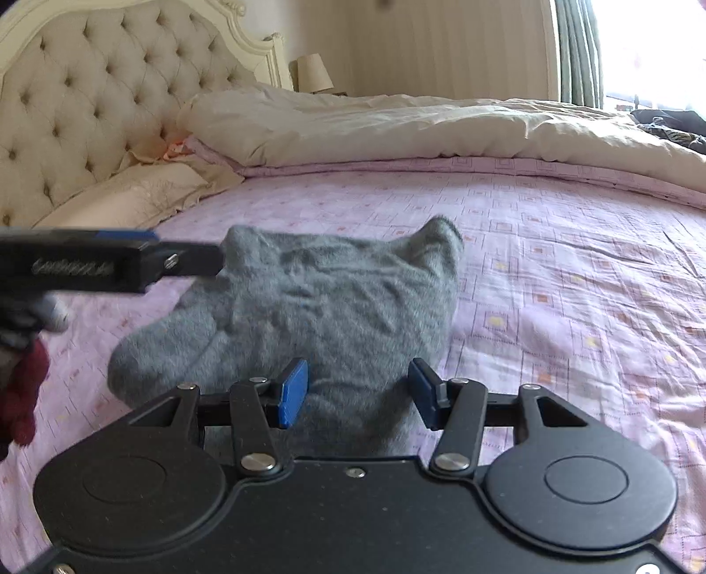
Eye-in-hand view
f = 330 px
Looking through the camera, the pillow located at (128, 199) is about 0.579 meters away.
Measured from the camera, the spot at (555, 120) is 0.519 meters away.
Measured in 3D, the distance from the pillow located at (128, 199) to the spot at (358, 35) is 2.231 meters.
The z-distance from the camera to the spot at (451, 118) is 0.584 meters.
The range from the camera to the spot at (491, 544) is 0.035 meters.
